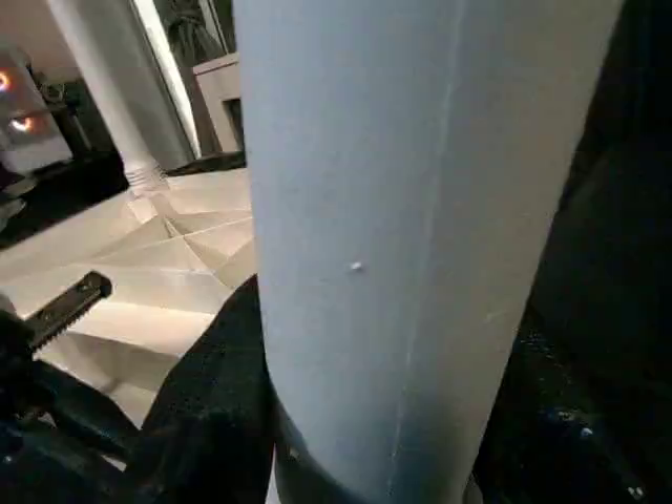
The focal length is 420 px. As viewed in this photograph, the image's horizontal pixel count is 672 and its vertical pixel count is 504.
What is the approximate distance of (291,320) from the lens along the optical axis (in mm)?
62

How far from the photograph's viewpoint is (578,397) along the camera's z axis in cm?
6.4

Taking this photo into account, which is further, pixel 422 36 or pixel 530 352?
pixel 530 352

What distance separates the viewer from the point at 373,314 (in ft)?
0.18

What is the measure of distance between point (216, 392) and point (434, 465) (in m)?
0.04

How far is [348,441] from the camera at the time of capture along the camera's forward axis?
2.67 inches

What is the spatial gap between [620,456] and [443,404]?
2.4cm

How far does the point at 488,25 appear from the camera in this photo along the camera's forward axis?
0.04m

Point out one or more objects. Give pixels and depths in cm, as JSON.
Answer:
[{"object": "leg", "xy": [419, 240], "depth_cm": 5.1}]

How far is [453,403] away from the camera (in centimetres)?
6.5

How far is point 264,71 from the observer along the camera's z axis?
0.05 meters

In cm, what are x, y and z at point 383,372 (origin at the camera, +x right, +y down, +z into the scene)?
(0.7, 1.7, 6.0)

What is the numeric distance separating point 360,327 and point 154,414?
3.5 centimetres

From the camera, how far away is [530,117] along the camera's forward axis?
0.05m

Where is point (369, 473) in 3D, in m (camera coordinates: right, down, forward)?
(0.005, 0.037, 0.070)

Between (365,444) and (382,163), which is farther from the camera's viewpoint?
(365,444)
